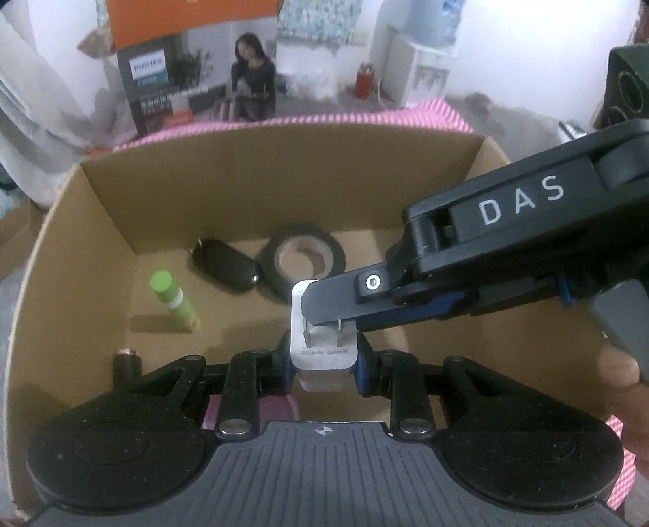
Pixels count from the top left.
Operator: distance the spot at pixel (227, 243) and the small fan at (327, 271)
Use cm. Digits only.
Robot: not in the image
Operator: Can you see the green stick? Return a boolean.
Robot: true
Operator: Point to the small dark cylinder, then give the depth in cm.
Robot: (128, 361), 16.7 cm
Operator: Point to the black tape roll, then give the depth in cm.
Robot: (333, 251), 23.6 cm
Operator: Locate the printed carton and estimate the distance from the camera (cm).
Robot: (195, 81), 65.1 cm
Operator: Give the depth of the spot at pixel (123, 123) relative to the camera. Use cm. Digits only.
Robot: 87.2
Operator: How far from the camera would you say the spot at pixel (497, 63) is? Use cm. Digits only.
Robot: 129.4
